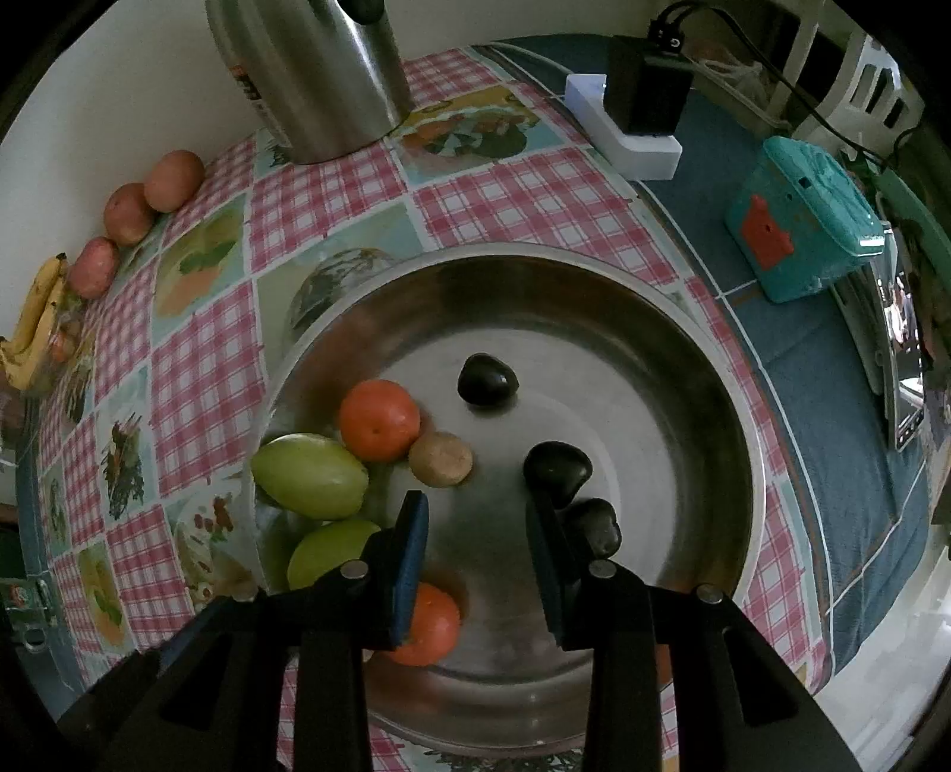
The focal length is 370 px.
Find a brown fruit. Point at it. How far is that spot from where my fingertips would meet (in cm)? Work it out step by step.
Where the fingertips would meet: pixel (477, 508), depth ≈ 12.9 cm
Brown fruit: pixel (440, 459), depth ≈ 14.5 cm
Ahead = object depth - fingertip depth = 14.5 - 12.9 = 1.6 cm
Right of the fingertips ≈ -1.4 cm
Down from the fingertips ≈ -1.6 cm
Straight-line distance = √(ahead² + right² + down²) = √(1.6² + (-1.4)² + (-1.6)²) = 2.7 cm
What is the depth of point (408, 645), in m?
0.12
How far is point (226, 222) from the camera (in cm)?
22.5
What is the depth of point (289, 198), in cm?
21.9
